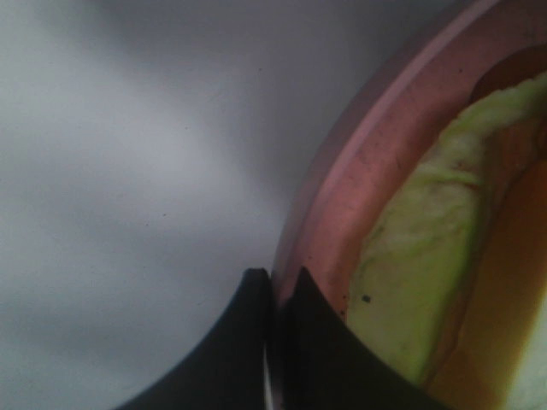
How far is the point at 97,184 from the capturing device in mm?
209

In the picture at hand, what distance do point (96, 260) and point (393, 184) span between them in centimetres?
16.3

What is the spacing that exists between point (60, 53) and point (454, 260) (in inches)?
7.00

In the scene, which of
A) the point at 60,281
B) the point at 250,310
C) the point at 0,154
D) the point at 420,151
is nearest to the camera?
the point at 250,310

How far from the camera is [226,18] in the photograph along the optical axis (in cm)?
20.6

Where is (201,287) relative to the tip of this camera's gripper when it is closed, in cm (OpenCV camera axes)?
(-4.1, 2.5, 12.2)

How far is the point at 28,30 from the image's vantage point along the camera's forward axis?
0.598ft

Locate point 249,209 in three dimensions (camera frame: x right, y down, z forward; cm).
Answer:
(-1.3, 1.2, 23.8)

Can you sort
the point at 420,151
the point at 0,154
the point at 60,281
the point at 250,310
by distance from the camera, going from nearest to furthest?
1. the point at 250,310
2. the point at 420,151
3. the point at 0,154
4. the point at 60,281

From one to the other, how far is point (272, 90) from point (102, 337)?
16.1 cm

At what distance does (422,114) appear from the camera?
116mm

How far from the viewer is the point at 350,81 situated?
235 mm

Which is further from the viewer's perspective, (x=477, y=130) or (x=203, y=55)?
(x=203, y=55)

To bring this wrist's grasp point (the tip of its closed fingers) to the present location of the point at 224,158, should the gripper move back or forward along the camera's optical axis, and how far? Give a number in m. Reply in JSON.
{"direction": "forward", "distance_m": 0.105}

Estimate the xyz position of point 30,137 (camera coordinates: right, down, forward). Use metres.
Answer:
(-0.109, -0.023, 0.193)

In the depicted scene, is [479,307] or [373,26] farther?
[373,26]

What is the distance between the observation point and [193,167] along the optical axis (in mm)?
221

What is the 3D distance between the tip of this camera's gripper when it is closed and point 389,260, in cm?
3.5

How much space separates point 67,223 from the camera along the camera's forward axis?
8.24 inches

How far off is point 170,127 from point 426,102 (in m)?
0.134

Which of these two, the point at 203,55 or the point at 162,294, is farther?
the point at 162,294

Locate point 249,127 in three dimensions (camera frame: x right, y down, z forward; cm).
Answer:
(-1.3, -3.2, 22.5)

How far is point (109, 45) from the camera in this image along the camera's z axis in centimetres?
19.4

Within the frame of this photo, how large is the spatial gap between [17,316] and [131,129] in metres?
0.110

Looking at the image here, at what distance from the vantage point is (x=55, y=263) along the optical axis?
21.3cm

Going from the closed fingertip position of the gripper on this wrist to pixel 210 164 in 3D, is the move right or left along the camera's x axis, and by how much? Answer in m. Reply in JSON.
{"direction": "left", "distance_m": 0.033}

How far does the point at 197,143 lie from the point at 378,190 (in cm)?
12.3
